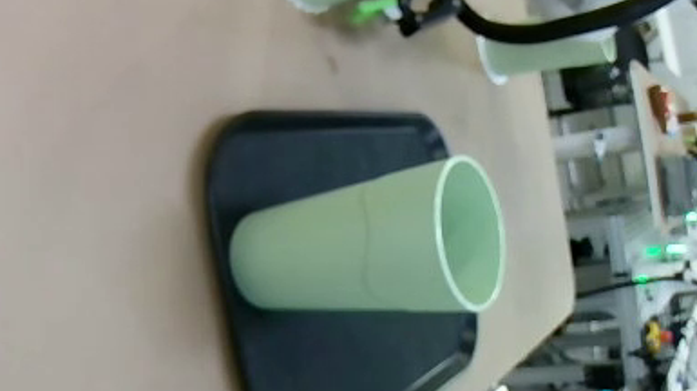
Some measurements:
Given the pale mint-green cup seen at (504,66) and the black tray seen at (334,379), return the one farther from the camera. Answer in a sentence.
Depth comparison of the pale mint-green cup seen at (504,66) and the black tray seen at (334,379): the farther is the pale mint-green cup.
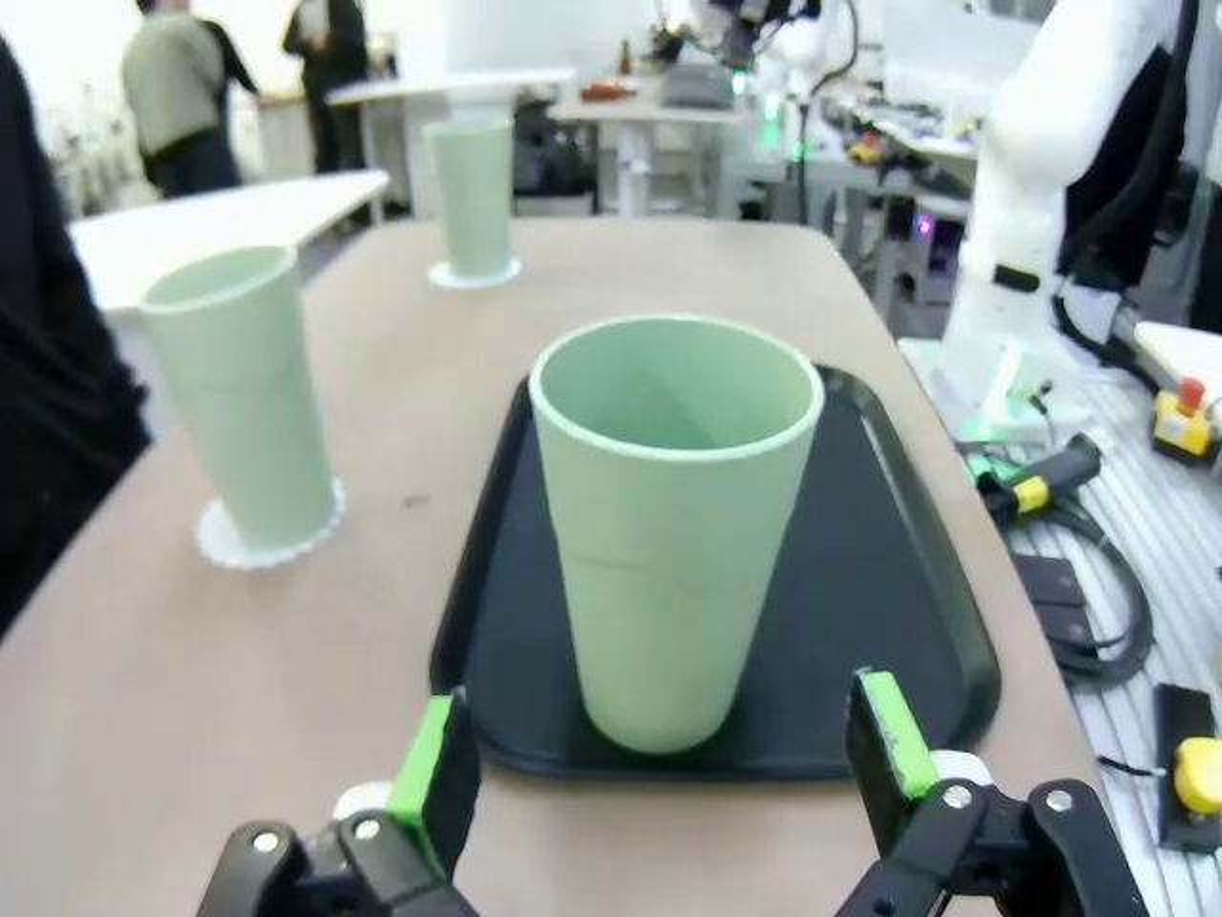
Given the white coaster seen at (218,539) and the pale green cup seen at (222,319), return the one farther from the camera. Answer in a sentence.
Depth comparison of the white coaster seen at (218,539) and the pale green cup seen at (222,319): the farther is the white coaster.
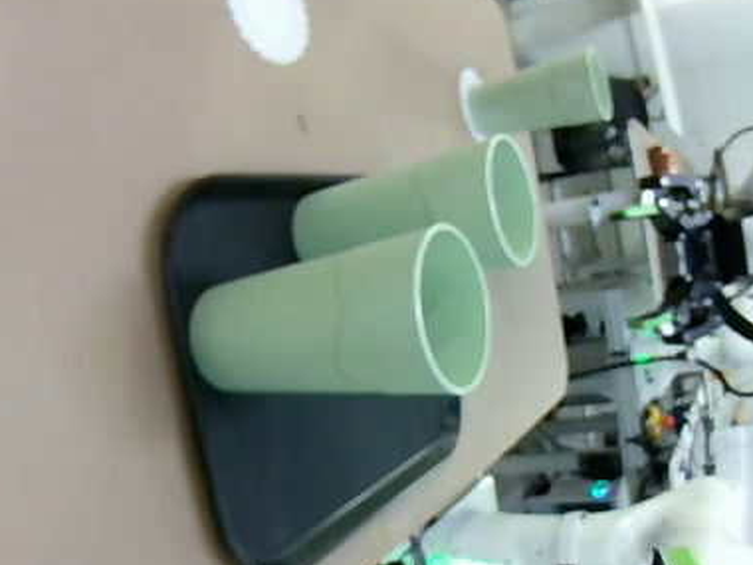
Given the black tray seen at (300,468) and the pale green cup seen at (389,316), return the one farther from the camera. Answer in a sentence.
Depth comparison of the black tray seen at (300,468) and the pale green cup seen at (389,316): the farther is the black tray.
